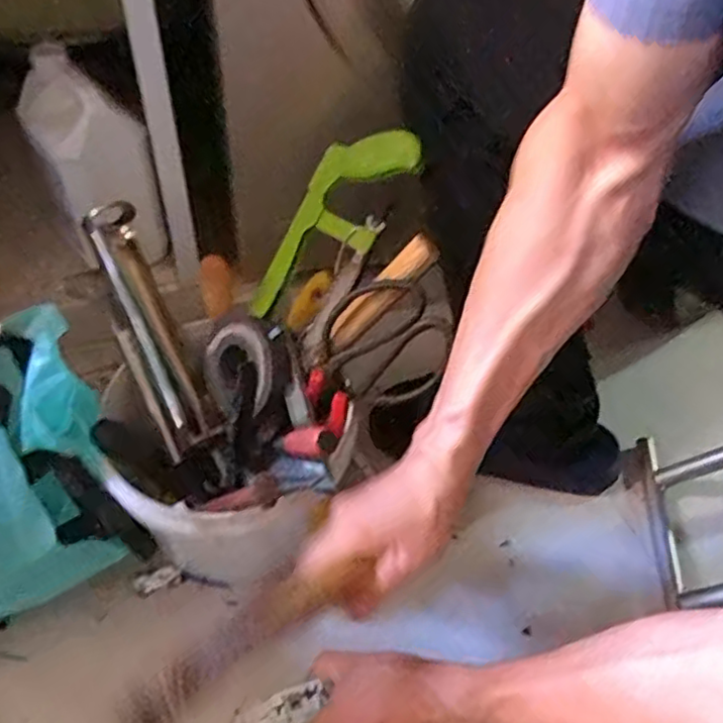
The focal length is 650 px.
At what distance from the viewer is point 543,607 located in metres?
0.644

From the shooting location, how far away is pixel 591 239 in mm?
408

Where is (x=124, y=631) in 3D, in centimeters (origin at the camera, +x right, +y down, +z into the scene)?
(-22.0, 25.1, 60.7)

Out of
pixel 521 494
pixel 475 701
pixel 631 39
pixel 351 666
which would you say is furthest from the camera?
pixel 521 494

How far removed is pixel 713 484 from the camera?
778 millimetres

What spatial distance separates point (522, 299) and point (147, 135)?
1.728ft

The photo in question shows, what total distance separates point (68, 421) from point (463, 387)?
325 millimetres

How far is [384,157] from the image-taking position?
1.946 ft

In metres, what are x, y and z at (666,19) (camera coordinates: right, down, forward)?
(0.140, -0.156, 0.299)

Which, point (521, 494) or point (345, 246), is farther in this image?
point (521, 494)

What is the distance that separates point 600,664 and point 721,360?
60.6cm

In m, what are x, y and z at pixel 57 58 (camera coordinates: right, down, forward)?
(-0.332, -0.331, 0.713)

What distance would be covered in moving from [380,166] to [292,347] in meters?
0.186

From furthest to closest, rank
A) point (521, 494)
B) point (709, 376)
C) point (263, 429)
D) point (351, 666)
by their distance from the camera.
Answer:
point (709, 376), point (521, 494), point (263, 429), point (351, 666)

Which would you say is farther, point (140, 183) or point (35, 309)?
point (140, 183)

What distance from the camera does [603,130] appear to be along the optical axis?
375 millimetres

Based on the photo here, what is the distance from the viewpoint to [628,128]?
0.363 m

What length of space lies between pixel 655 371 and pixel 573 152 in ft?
1.806

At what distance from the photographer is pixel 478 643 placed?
0.619 m

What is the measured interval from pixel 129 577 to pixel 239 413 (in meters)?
0.199

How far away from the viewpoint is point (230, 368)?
1.984 feet

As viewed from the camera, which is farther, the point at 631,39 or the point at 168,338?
the point at 168,338

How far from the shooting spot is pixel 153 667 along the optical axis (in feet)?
1.916
